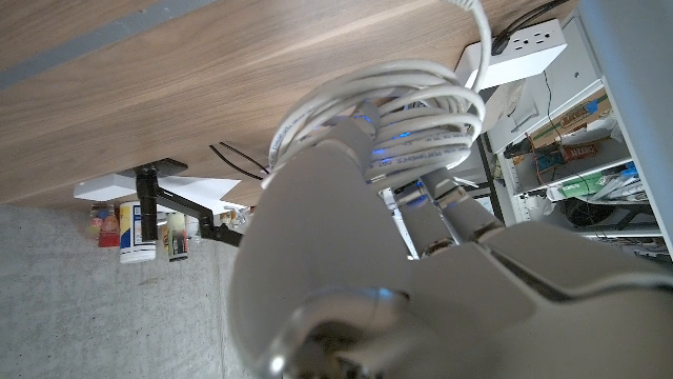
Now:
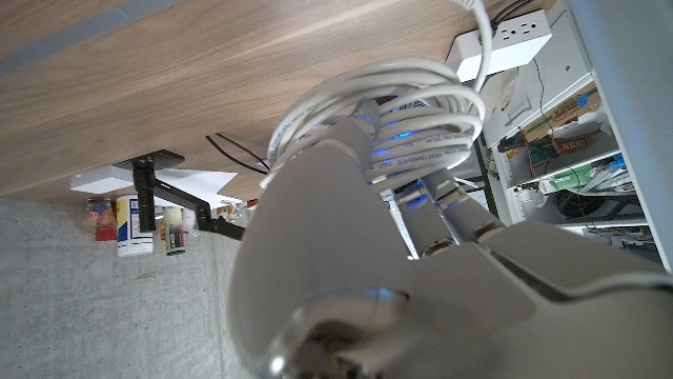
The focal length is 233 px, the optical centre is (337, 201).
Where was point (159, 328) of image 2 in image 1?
[160, 335]
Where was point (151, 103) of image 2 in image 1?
[154, 114]
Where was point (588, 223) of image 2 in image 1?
[598, 232]
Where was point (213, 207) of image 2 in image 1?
[217, 213]
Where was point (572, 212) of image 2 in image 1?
[581, 220]
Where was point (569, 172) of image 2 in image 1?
[578, 179]
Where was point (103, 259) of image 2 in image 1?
[106, 265]
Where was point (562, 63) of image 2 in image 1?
[570, 70]
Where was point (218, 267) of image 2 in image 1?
[220, 273]
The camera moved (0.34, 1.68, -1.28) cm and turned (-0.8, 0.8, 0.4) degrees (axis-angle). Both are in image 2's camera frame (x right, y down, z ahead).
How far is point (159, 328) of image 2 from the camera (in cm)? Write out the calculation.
Match in image 1: (160, 335)
Lens distortion: small, but non-square pixels can throw off triangulation
Depth by eye ≈ 113.7 cm
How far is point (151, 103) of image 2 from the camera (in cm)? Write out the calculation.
Match in image 1: (154, 114)
Lens distortion: small, but non-square pixels can throw off triangulation
Depth by eye ≈ 41.4 cm
